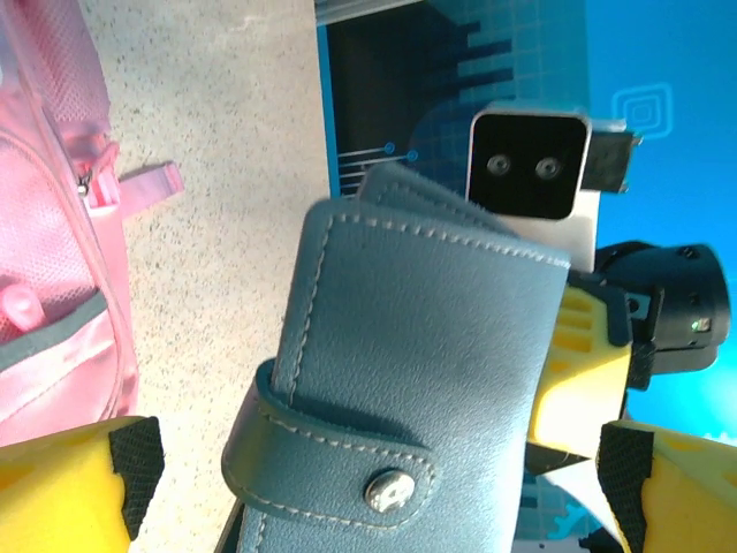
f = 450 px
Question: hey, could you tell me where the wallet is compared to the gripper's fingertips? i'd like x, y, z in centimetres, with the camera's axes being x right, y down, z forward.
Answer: (0.4, -1.7, -2.1)

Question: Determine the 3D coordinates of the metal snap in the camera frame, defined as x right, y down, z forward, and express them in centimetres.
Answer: (0.4, 3.6, 7.3)

